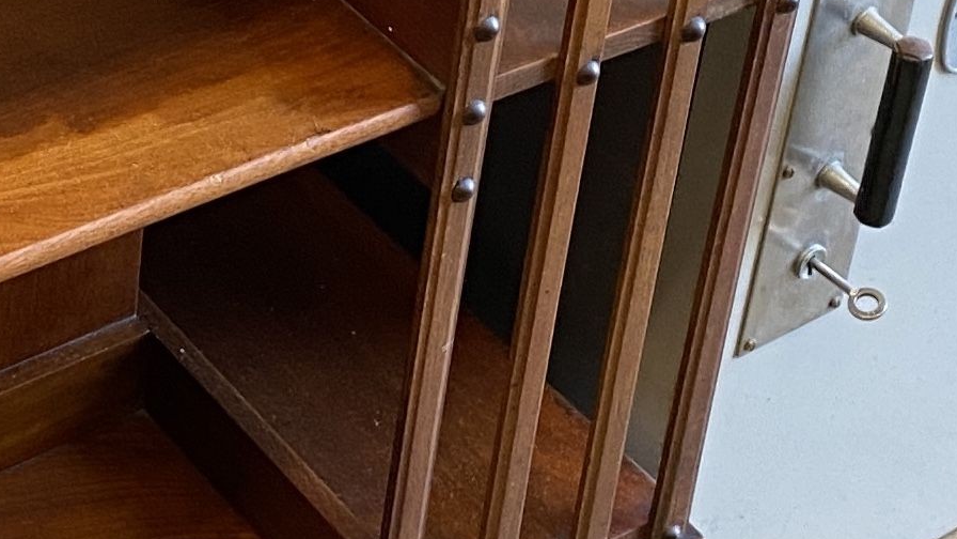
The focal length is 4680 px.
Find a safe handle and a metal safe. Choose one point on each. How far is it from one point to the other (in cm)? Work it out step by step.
Safe handle: pixel (893, 118), depth ≈ 187.4 cm
Metal safe: pixel (904, 18), depth ≈ 193.8 cm
Gap across the image ≈ 4.0 cm
Depth gap = 193.8 - 187.4 = 6.4 cm
Straight-line distance = √(gap across the image² + depth gap²) = √(4.0² + 6.4²) = 7.5 cm
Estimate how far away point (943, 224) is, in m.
2.038
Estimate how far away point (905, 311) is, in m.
2.052
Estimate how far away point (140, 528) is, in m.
1.868
